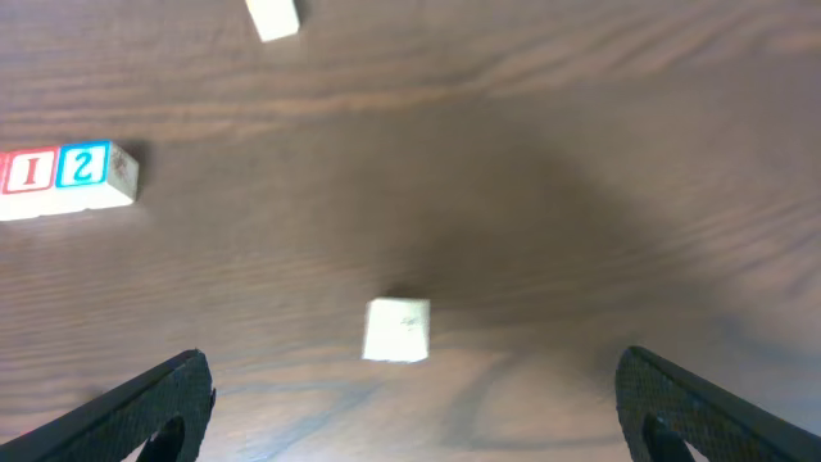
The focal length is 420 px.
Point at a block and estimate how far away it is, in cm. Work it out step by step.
Position in the image: (398, 321)
Edge pixels: (365, 328), (427, 331)
Span in pixels = sqrt((427 - 365)**2 + (331 - 328)**2) = 62 px
Real span ~ 3.2 cm
Distance from the camera = focal length * real span / span in pixels = 420 * 3.2 / 62 = 21.7 cm
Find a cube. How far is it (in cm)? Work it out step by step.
Position in the image: (69, 179)
Edge pixels: (63, 146), (71, 211)
Span in pixels = sqrt((71 - 63)**2 + (211 - 146)**2) = 65 px
Real span ~ 4.1 cm
Distance from the camera = focal length * real span / span in pixels = 420 * 4.1 / 65 = 26.5 cm
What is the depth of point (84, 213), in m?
0.269
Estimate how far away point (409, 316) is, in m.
0.219
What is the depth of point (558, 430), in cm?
22.9
